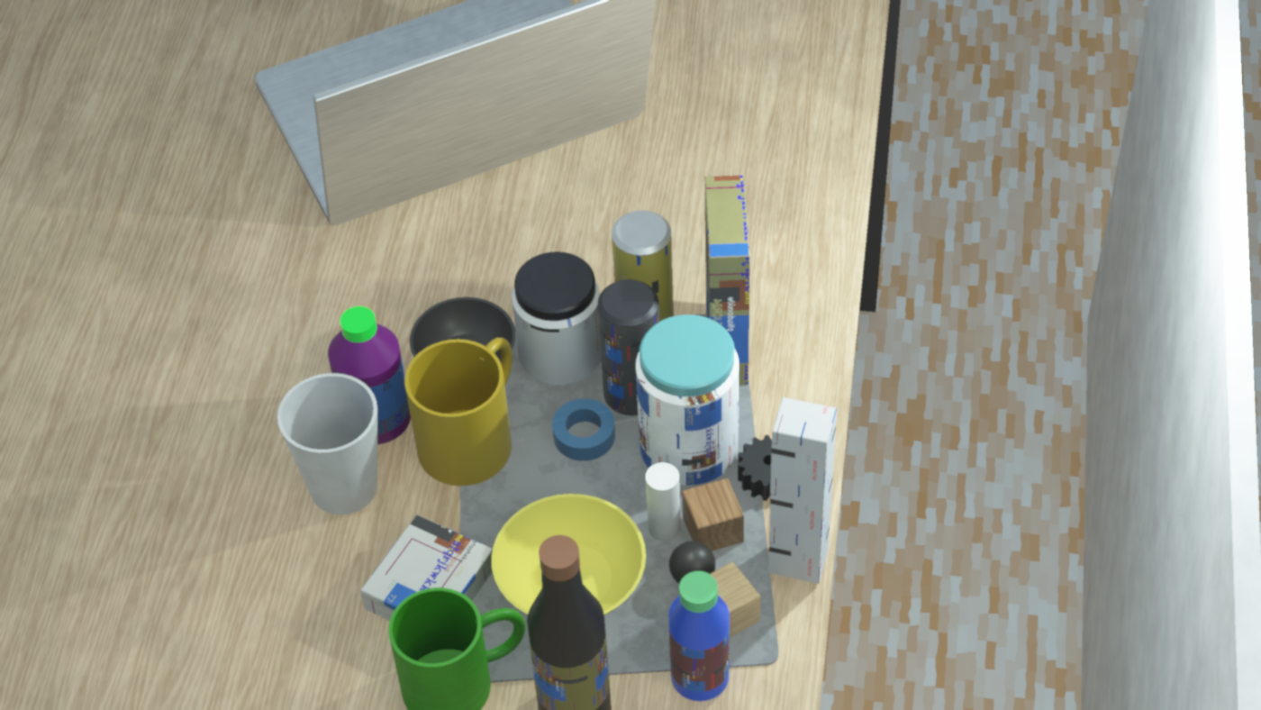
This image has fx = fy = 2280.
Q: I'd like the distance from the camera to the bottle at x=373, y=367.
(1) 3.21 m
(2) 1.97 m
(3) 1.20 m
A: (2)
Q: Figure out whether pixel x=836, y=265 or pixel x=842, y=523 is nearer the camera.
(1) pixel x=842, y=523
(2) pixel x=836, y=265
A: (2)
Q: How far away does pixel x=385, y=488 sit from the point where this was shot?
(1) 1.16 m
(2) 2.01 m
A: (2)
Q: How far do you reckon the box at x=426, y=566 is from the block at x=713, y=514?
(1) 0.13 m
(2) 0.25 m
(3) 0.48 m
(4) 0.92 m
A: (2)
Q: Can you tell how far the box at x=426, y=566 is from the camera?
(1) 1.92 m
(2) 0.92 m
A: (1)
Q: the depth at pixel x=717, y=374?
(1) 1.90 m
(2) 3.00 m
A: (1)
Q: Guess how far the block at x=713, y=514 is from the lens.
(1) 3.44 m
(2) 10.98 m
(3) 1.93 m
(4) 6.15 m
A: (3)
